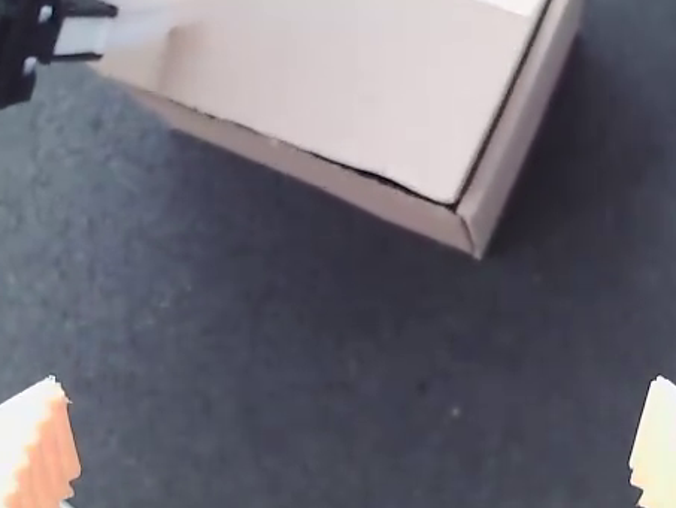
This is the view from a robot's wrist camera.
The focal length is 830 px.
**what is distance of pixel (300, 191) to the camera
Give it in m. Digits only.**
0.392

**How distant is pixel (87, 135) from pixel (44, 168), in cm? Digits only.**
3.2

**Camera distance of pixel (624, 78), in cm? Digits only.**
36.9

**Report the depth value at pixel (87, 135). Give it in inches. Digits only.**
16.7

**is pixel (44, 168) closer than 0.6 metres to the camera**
yes

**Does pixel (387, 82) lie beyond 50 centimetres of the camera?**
no

